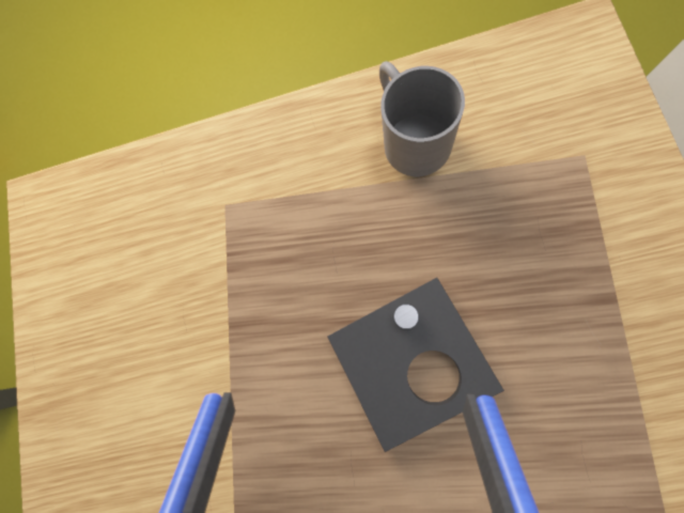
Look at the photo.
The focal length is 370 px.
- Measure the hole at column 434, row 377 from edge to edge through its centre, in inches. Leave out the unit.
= 2.0
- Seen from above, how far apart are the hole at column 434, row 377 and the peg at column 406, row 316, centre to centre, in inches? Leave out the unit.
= 2.4
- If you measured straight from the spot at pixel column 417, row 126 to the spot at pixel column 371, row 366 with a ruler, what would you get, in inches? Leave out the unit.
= 10.3
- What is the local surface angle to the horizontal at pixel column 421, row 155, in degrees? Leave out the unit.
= 90
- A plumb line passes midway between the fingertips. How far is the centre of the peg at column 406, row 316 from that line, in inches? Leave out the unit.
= 1.5
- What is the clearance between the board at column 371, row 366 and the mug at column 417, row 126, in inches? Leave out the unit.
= 4.4
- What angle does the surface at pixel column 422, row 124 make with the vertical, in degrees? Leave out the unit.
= 90
